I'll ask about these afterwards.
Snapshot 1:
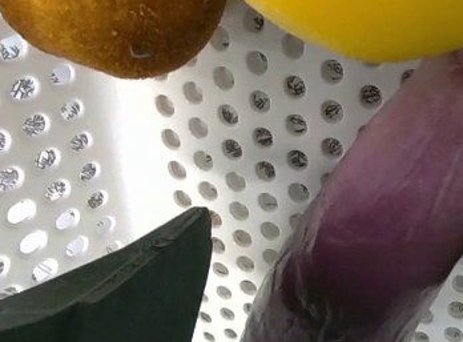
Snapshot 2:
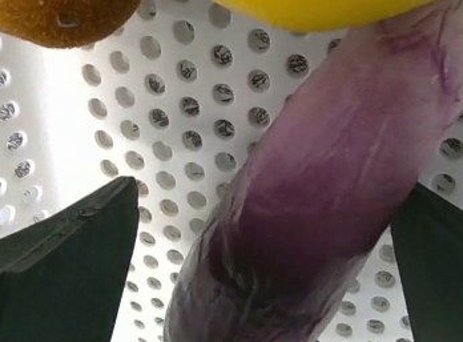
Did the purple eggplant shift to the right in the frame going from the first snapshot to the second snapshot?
no

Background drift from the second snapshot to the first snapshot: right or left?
right

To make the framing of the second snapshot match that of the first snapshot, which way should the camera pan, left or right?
left

